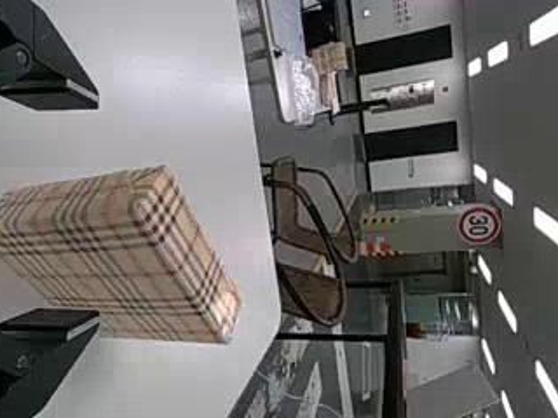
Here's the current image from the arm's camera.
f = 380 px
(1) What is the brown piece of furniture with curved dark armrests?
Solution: A chair
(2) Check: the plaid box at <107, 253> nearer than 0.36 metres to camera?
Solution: Yep
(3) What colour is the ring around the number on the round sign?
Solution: Red
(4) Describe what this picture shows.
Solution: A sideways view of a large indoor room shows a plaid box on a white table between dark gripper fingers, with chairs, another table, a pillar with a round sign and ceiling lights beyond.
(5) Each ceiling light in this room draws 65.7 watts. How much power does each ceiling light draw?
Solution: Each ceiling light draws 65.7 watts.
